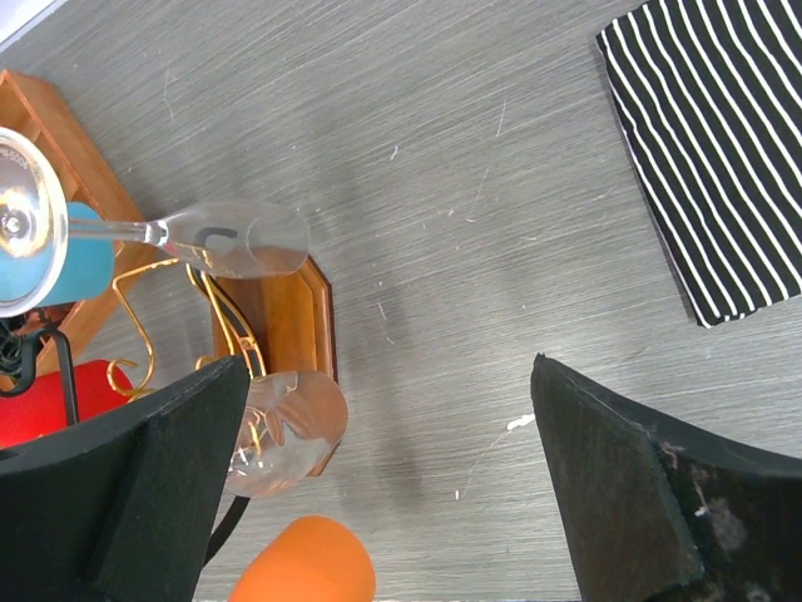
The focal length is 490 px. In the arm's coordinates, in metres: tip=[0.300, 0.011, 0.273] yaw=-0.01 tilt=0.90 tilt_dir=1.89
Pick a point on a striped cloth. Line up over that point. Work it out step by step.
Striped cloth: pixel (706, 72)
Where the gripper would land: (517, 316)
Gap right in the image ~ 0.124 m
Gap up in the image ~ 0.164 m
Image right, in the arm's axes = (cos(yaw), sin(yaw)) = (cos(-0.01), sin(-0.01)) = (1.000, -0.010)
Image up, in the arm's axes = (-sin(yaw), cos(yaw)) = (0.010, 1.000)
Move = gap right * image right + gap up * image up = 0.124 * (1.000, -0.010) + 0.164 * (0.010, 1.000) = (0.126, 0.163) m
Goal = tip + move = (0.300, 0.011) + (0.126, 0.163) = (0.426, 0.174) m
Length of the move = sqrt(0.126**2 + 0.163**2) = 0.206 m
Lined up before moving (within 0.02 m)? 0.206 >= 0.02, so no
